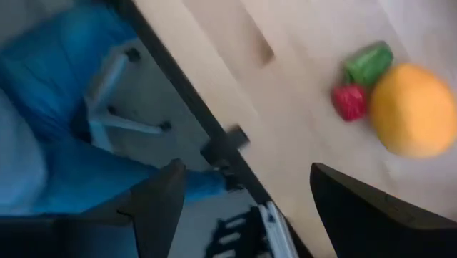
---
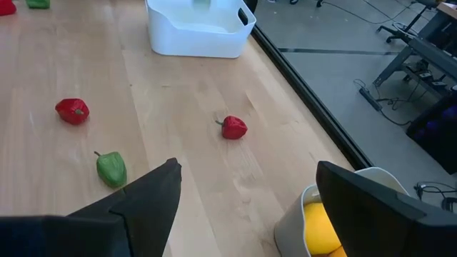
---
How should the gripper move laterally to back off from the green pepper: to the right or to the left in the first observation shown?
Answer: left
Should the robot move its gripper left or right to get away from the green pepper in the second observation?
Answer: right
